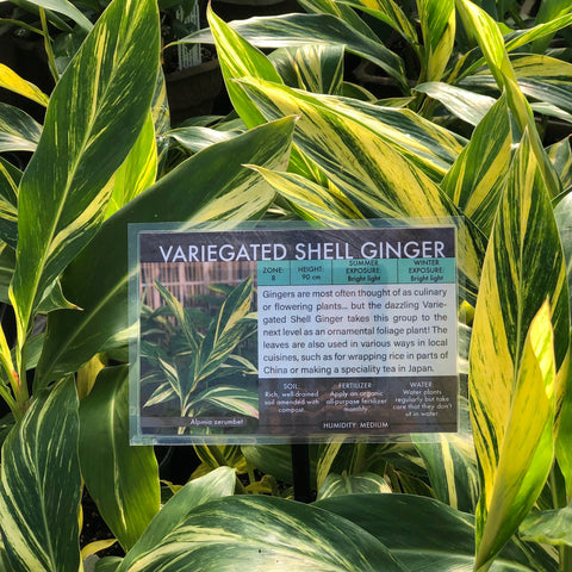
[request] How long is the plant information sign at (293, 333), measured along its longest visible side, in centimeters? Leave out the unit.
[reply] 15.1
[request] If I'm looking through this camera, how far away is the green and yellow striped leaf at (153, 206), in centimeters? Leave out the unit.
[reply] 56.2
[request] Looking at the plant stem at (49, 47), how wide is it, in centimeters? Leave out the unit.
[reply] 0.5
